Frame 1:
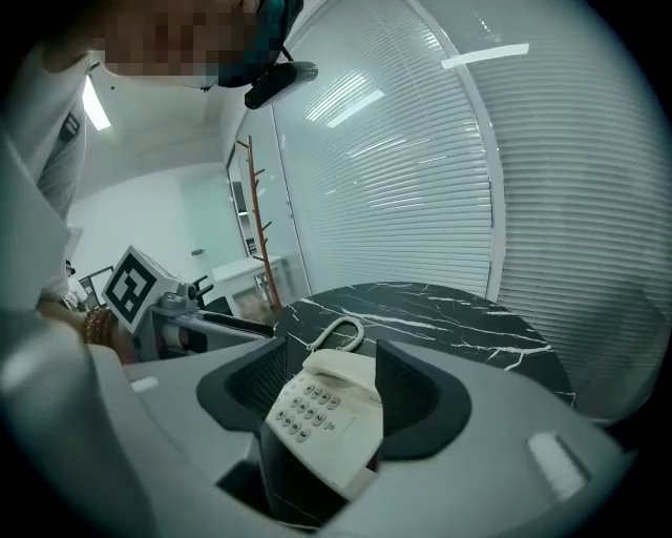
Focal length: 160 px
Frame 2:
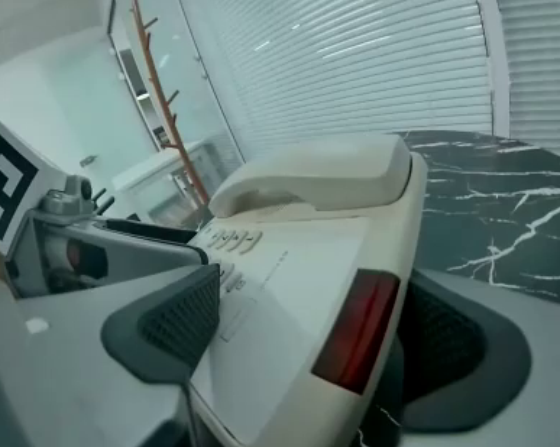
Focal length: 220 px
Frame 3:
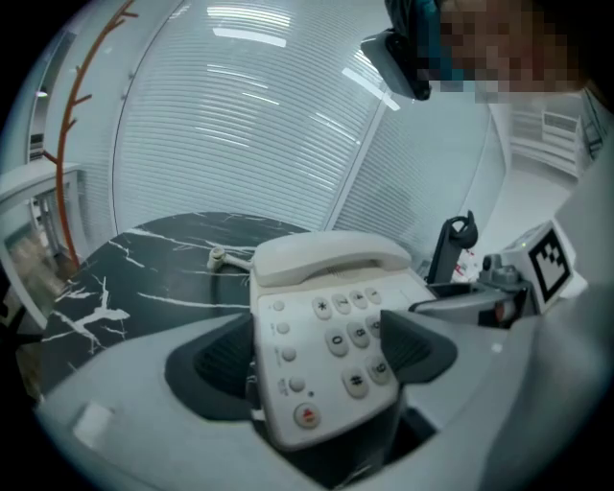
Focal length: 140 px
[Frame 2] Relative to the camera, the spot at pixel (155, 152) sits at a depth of 256 centimeters.
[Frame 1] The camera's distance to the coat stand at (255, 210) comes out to 101 centimeters.
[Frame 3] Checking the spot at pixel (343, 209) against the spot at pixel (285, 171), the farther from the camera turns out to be the spot at pixel (343, 209).
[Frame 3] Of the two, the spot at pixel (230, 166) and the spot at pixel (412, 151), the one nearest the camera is the spot at pixel (230, 166).
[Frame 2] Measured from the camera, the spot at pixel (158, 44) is 101 centimeters away.
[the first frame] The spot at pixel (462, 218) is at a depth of 42 centimeters.
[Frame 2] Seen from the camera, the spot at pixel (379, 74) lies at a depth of 43 centimeters.
